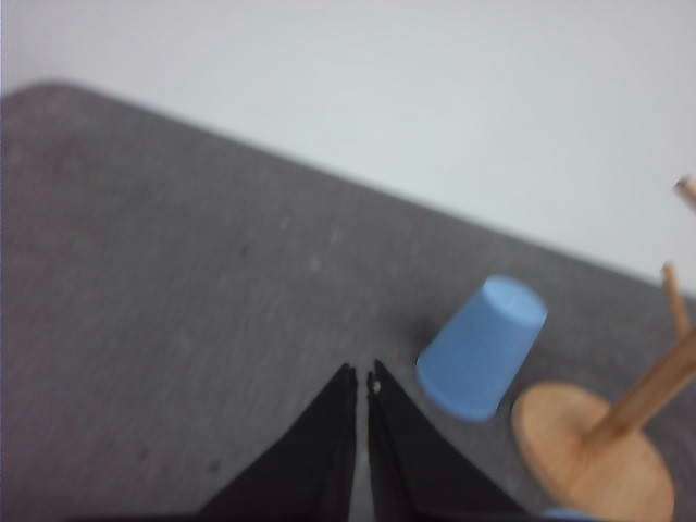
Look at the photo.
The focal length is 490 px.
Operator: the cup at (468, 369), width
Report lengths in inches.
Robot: 2.7 in
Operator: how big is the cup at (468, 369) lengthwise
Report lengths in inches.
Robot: 5.1 in
